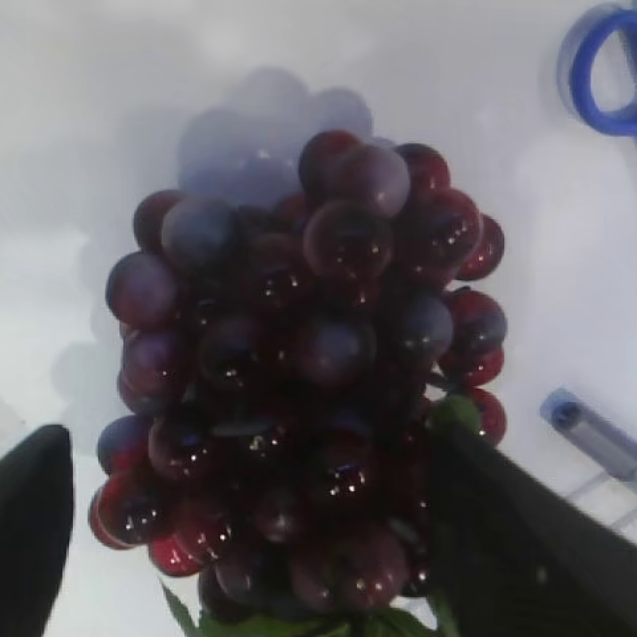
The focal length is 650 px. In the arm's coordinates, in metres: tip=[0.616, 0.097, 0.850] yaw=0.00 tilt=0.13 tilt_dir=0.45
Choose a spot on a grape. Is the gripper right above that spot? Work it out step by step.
Grape: at (142, 291)
Where the gripper would land: (237, 406)
Error right in the image: about -0.021 m
Error up in the image: about 0.023 m
Image right, in the arm's axes = (cos(yaw), sin(yaw)) = (cos(0.00), sin(0.00)) = (1.000, 0.000)
Image up, in the arm's axes = (-sin(yaw), cos(yaw)) = (0.000, 1.000)
Move = error right * image right + error up * image up = -0.021 * (1.000, 0.000) + 0.023 * (0.000, 1.000) = (-0.021, 0.023) m
Target = tip + move = (0.616, 0.097) + (-0.021, 0.023) = (0.595, 0.120) m
Distance to move = sqrt((-0.021)^2 + 0.023^2) = 0.031 m
Lined up (within 0.02 m)? 0.031 >= 0.02, so no
